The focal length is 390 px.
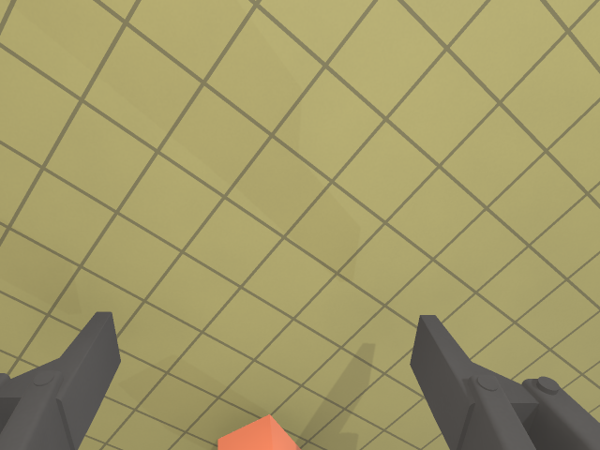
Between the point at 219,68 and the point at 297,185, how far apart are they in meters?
0.042

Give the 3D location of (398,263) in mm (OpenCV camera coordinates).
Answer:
(35, 14, 144)

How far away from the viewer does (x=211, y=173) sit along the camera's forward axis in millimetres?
120

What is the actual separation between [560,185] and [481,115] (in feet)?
0.132

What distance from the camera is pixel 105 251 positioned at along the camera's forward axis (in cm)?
12.5

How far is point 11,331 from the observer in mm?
133

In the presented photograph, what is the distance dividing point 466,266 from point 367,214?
45 millimetres

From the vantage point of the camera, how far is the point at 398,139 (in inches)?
4.91

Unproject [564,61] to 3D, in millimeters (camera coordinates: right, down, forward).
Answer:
(77, -48, 123)

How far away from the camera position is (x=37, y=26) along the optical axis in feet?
0.316

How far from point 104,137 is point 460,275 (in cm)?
13.1

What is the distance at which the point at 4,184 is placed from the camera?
0.111m

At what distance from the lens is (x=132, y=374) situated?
5.85 inches

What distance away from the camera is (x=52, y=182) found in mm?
113

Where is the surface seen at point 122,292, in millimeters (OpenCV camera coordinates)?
(-63, 24, 133)

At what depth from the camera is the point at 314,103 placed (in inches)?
4.57

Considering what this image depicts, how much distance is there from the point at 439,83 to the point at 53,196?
12.2cm
